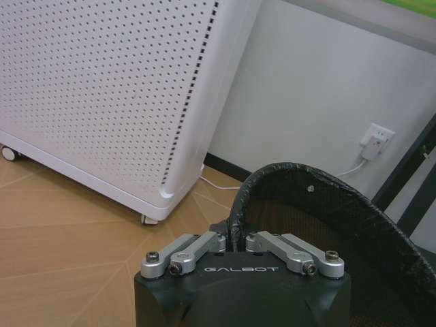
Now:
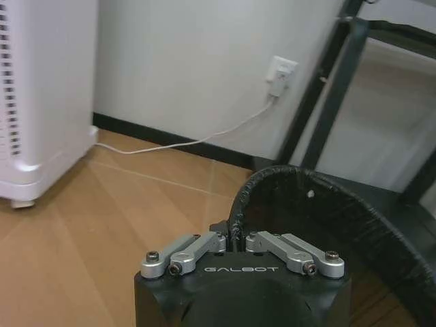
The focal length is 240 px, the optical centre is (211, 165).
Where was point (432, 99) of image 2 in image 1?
out of view
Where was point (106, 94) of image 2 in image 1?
[215, 135]
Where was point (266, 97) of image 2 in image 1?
[358, 158]
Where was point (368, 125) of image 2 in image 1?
out of view
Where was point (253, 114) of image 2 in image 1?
[341, 172]
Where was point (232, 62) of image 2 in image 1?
[331, 125]
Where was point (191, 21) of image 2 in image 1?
[302, 89]
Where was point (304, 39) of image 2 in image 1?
[407, 114]
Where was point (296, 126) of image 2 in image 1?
[385, 191]
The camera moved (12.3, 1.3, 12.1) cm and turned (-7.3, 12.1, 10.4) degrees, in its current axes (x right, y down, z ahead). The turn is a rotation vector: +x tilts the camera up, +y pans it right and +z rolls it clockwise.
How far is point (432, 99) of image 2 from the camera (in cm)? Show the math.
Match in image 1: out of view, so can't triangulate
Depth ≈ 72.6 cm
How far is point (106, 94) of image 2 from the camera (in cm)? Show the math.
Match in image 1: (215, 135)
Lens distortion: small
Corrected for the turn = (215, 135) rotated by (7.3, -12.1, -10.4) degrees = (155, 107)
Parallax in x = 155 - 106 = 49 px
Pixels from centre = 155 - 211 = -56 px
Depth = (focal length * move right - pixels from centre * move ahead) / parallax = (240 * 12.3 - (-56) * 12.1) / 49 = (2952 - (-677.6)) / 49 = 3629.6 / 49 = 74.1 cm
